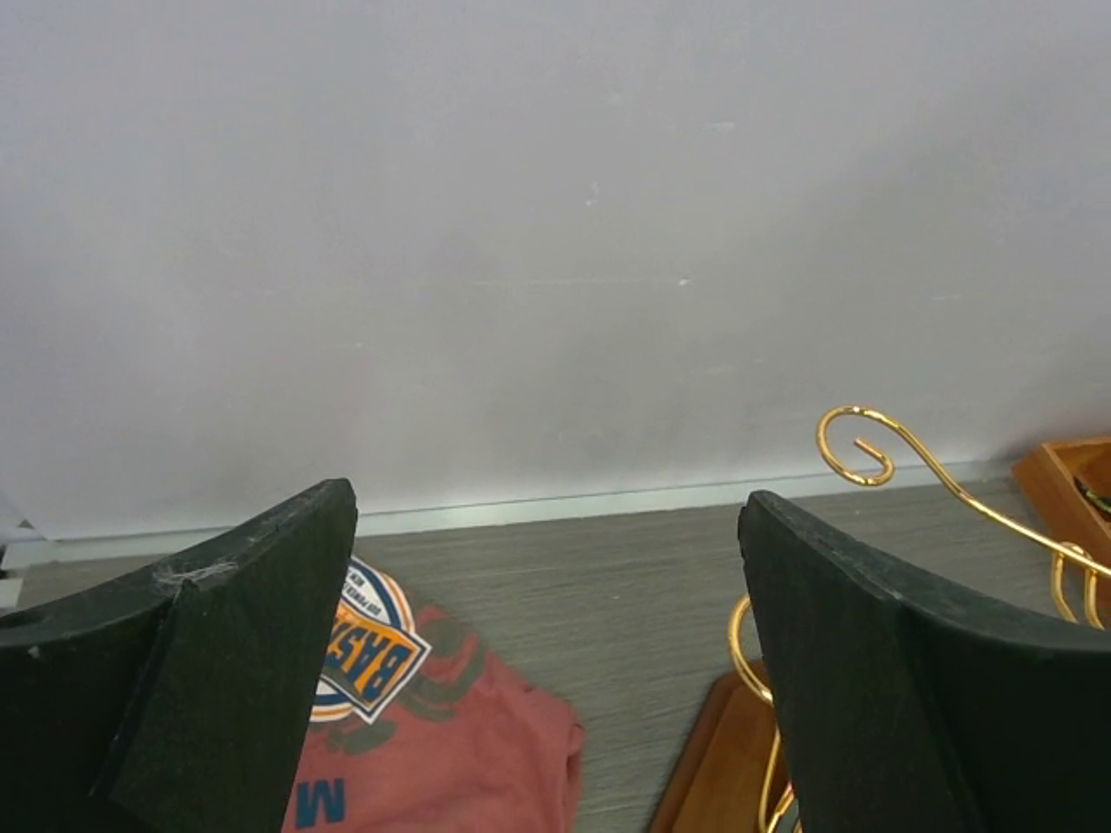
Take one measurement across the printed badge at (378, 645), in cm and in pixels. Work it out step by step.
Real span ≈ 9.2 cm
Endpoints: (361, 715), (395, 582)
Apparent span = √((395 - 361)² + (715 - 582)²) = 137 px
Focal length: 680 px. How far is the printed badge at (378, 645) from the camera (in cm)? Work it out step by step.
Depth = focal length · real span / apparent span = 680 · 9.2 / 137 = 45.7 cm
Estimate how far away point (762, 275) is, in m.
0.412
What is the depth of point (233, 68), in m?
0.266
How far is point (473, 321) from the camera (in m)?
0.402
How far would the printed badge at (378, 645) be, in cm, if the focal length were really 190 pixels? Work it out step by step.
Depth = focal length · real span / apparent span = 190 · 9.2 / 137 = 12.8 cm
